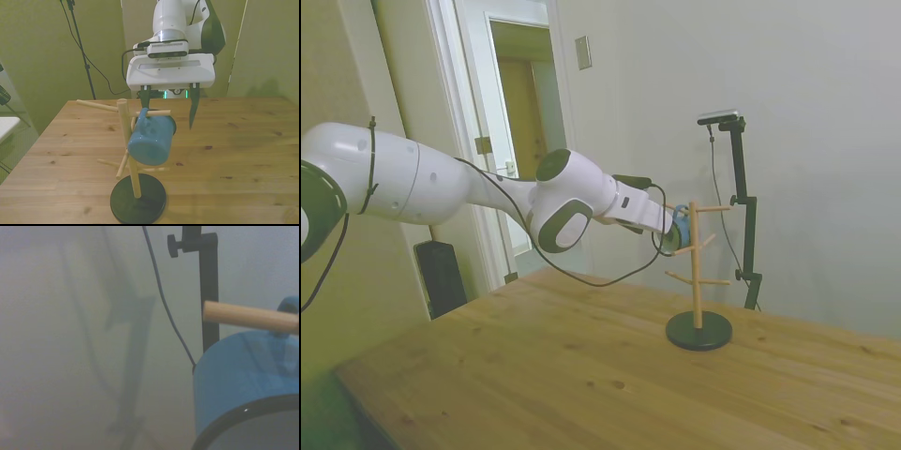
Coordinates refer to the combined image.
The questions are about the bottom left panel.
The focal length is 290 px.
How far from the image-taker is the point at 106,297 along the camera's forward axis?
0.594 metres

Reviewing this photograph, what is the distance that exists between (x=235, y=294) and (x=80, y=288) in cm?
32.0

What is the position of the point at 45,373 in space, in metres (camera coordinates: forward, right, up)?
(0.685, -0.244, -0.081)

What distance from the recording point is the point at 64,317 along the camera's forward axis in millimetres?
608

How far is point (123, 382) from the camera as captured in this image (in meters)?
0.734

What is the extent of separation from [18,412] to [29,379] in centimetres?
11.8

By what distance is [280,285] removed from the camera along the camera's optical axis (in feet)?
2.000

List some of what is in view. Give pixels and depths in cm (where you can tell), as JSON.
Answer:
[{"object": "peg", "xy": [250, 315], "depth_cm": 13.1}, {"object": "mug", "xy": [243, 380]}]

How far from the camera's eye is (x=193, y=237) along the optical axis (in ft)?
1.355

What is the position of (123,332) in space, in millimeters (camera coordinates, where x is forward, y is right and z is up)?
(649, -56, 16)

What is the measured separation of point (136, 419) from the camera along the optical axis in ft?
2.677

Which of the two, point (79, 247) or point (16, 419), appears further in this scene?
point (16, 419)

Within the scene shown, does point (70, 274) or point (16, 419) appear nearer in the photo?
point (70, 274)

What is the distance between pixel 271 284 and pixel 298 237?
100 millimetres

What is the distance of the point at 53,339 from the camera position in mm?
635

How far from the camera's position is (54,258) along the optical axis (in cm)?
53.4

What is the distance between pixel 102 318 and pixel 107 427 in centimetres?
35.6
